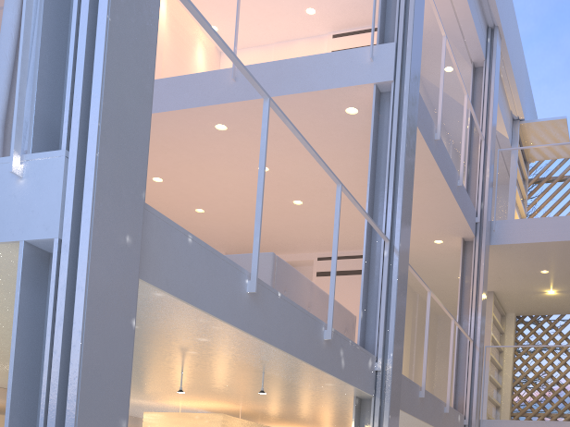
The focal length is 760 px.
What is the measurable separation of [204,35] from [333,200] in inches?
59.6

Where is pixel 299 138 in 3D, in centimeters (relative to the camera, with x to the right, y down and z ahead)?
(5, -21, 250)

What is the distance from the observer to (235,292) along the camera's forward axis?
6.77 ft

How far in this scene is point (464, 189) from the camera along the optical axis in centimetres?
478

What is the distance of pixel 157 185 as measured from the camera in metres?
4.79

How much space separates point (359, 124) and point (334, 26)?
1.63 metres

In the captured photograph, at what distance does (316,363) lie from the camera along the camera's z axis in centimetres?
252

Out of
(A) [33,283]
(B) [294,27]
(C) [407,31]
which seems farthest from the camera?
(B) [294,27]

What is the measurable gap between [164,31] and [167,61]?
15 cm

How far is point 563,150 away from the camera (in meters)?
6.88

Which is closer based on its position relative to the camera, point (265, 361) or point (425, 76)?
point (265, 361)

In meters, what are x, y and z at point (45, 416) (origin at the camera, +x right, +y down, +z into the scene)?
(-0.43, 0.36, 1.37)

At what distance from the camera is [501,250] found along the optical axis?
17.2ft

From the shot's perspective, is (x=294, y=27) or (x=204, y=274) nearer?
(x=204, y=274)

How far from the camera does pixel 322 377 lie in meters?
2.70

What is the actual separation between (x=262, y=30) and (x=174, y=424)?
283 cm

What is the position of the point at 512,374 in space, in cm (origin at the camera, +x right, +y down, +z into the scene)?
(198, 134, 651)

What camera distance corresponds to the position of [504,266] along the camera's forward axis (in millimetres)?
5552

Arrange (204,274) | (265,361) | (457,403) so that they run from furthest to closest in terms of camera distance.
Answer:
(457,403), (265,361), (204,274)

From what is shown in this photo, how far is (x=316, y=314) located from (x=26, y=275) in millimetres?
2049

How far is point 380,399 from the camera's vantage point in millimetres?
3036

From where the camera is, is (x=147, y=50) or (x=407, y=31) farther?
(x=407, y=31)

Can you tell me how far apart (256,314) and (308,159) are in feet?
7.18
